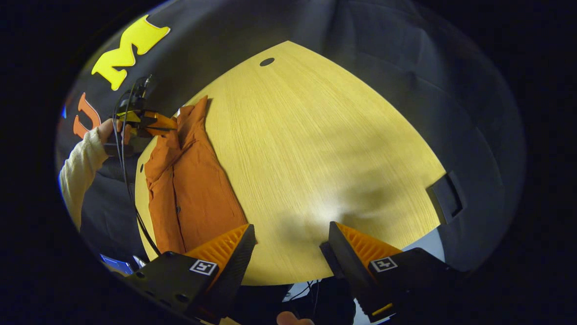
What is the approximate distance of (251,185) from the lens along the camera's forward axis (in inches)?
11.41

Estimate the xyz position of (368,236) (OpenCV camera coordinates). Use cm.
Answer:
(6.7, 7.1, 10.7)

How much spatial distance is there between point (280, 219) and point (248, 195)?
0.08 metres

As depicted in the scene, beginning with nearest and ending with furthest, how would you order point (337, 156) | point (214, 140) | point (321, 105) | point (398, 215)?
point (398, 215) → point (337, 156) → point (321, 105) → point (214, 140)

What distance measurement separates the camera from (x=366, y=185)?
21.2cm

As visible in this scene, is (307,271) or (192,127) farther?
(192,127)

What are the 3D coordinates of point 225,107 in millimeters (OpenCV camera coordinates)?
(-191, -185, 421)

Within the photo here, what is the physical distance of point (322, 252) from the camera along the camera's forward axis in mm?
183

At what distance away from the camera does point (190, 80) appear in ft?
1.55

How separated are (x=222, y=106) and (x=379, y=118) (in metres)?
0.43

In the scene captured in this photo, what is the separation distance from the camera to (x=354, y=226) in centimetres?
19.8

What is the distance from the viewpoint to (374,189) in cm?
20.5

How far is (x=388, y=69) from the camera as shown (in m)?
0.44

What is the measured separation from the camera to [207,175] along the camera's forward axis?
33.6 cm

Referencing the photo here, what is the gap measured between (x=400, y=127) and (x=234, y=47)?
62.3cm

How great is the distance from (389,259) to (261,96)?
1.406 ft

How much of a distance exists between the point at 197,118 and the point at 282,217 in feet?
1.40

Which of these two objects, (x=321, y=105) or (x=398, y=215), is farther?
(x=321, y=105)

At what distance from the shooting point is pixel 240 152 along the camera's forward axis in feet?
1.08

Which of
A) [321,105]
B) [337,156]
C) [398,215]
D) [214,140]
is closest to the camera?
[398,215]

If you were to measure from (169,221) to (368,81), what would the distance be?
1.00 meters

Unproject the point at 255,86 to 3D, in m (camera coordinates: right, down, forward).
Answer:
(-0.097, -0.251, 0.404)

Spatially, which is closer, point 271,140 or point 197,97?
point 271,140
